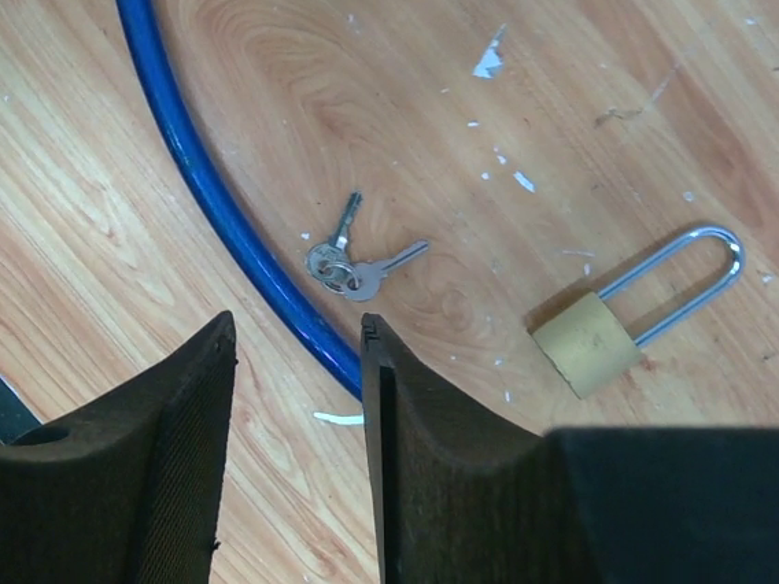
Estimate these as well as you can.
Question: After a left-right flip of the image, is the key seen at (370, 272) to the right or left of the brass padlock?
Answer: Right.

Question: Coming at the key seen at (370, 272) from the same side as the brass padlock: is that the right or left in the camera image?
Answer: Right.

